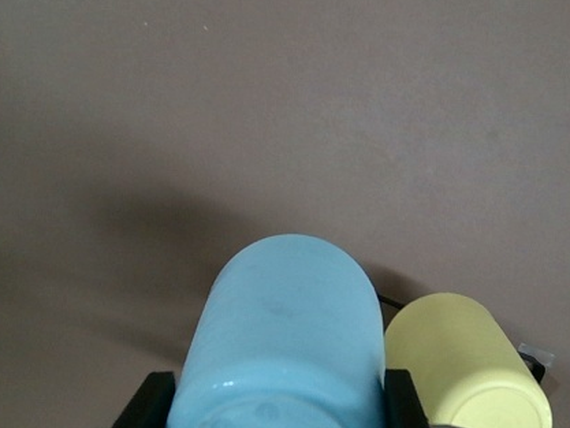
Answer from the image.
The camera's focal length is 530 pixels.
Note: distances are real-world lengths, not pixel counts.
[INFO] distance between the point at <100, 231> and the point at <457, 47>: 28.7 centimetres
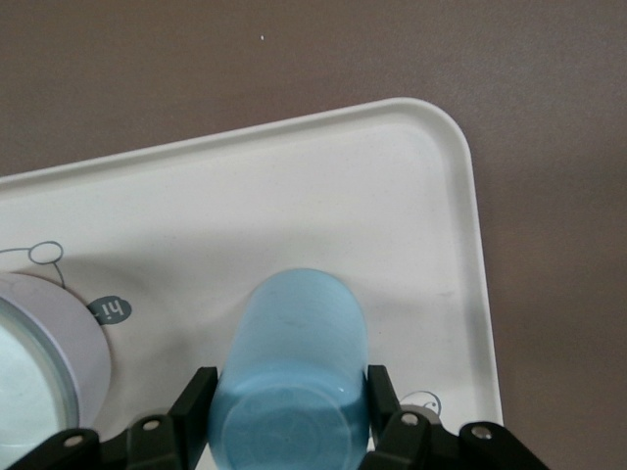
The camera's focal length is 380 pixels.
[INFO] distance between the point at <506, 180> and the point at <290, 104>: 11.7 centimetres
